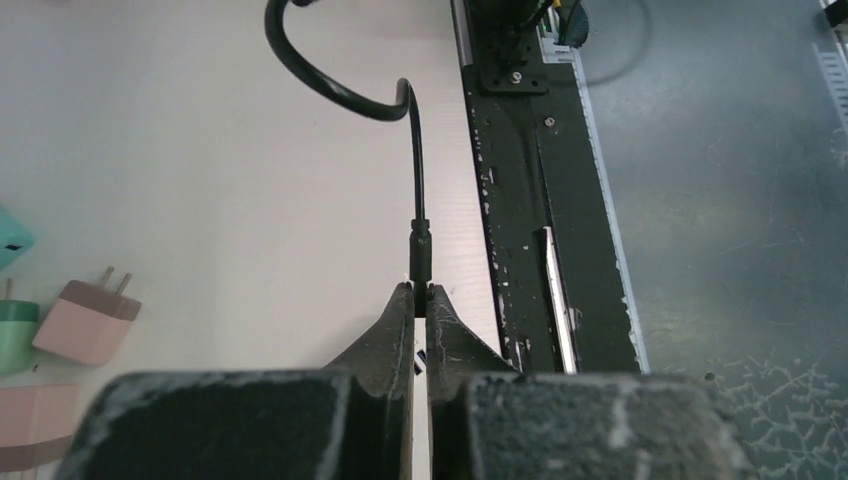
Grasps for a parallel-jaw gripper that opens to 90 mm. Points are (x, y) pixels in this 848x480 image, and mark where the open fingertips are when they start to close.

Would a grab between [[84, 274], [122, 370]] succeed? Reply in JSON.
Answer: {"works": true}

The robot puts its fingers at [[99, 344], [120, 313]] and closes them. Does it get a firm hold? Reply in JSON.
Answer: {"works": false, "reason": "too_narrow"}

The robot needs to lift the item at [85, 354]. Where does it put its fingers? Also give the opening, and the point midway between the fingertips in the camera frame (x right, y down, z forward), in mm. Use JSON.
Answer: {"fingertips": [[68, 270], [132, 375]], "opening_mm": 87, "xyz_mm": [-224, 56, 292]}

